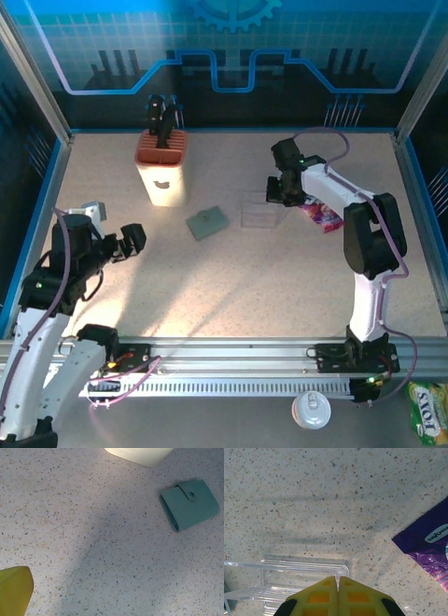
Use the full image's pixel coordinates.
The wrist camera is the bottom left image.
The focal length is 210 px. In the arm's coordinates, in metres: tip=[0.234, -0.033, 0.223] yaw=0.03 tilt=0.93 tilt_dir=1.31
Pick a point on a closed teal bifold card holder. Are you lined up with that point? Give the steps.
Closed teal bifold card holder: at (189, 505)
Spot straight below the gripper: (77, 585)
Gap right in the picture ≈ 0.178 m
Gap up in the picture ≈ 0.135 m
Picture right, in the arm's axes = (cos(yaw), sin(yaw)) = (cos(0.03), sin(0.03)) = (1.000, 0.030)
Picture up, in the arm's axes = (-sin(yaw), cos(yaw)) = (-0.030, 1.000)
Move = gap right × picture right + gap up × picture up = 0.178 × (1.000, 0.030) + 0.135 × (-0.030, 1.000) = (0.174, 0.140) m
Goal = tip + move = (0.234, -0.033) + (0.174, 0.140) = (0.408, 0.107) m
Length of the move = √(0.174² + 0.140²) = 0.223 m
Lined up (within 0.02 m)? 0.223 ≥ 0.02, so no
